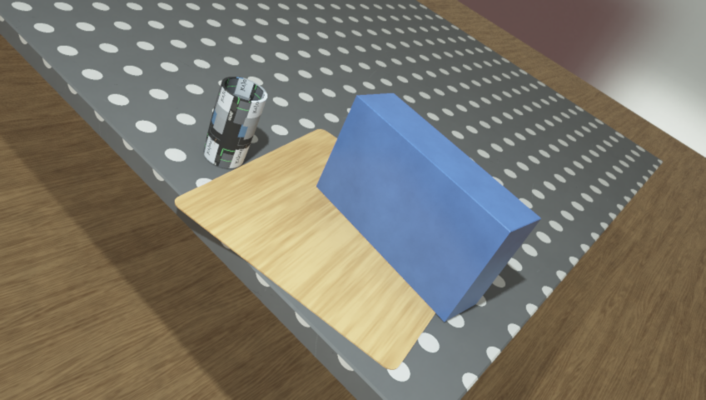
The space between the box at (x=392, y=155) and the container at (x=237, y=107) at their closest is 9.0 cm.
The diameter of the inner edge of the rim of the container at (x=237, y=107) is 4.5 cm.
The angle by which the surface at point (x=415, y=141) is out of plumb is 89°.
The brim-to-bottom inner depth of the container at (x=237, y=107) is 8.4 cm.
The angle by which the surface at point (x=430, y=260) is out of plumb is 0°.
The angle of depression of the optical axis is 33°.
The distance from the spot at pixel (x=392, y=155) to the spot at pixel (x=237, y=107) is 17.2 cm.
